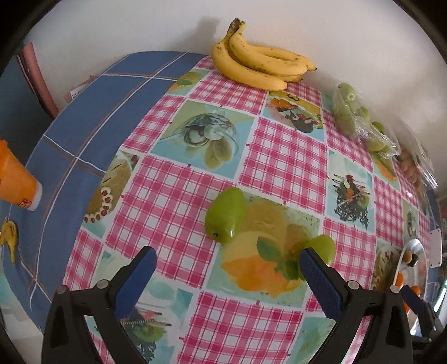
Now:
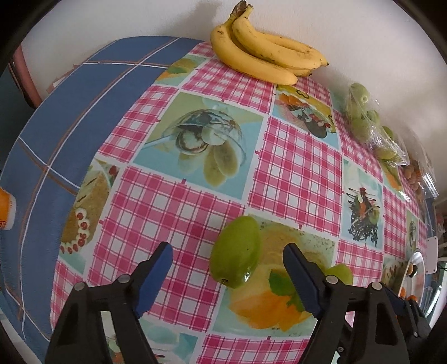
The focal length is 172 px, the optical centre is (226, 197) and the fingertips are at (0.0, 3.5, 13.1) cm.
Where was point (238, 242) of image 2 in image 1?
[226, 207]
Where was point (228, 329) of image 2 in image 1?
[219, 287]
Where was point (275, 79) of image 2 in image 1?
[266, 86]
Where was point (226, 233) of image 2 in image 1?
[217, 201]
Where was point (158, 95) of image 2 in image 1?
[170, 103]
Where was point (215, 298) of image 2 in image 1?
[209, 257]
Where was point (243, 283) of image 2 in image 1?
[230, 239]
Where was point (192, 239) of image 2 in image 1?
[193, 208]
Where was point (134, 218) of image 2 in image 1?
[149, 193]
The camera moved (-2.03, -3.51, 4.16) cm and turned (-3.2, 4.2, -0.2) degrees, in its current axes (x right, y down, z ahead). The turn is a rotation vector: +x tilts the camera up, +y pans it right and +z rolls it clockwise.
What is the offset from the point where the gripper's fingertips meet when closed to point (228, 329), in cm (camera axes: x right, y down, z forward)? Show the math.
In image 1: (219, 287)
Lens distortion: too large to triangulate
Depth by eye ≈ 12.2 cm
Right of the camera ≈ 0.1 cm
Down from the camera ≈ 11.9 cm
From the fingertips = (right, down, depth) - fingertips = (0.1, 11.9, 12.2) - (0.0, 3.5, 13.1) = (0.1, 8.4, -0.9) cm
Between the fingers? no
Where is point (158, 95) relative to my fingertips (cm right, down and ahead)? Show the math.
In image 1: (170, 103)
Lens distortion: too large to triangulate
Depth by eye ≈ 18.5 cm
Right of the camera ≈ -8.9 cm
Down from the camera ≈ -13.4 cm
From the fingertips = (right, down, depth) - fingertips = (-8.9, -13.4, 18.5) - (0.0, 3.5, 13.1) = (-8.9, -16.9, 5.4) cm
Between the fingers? no
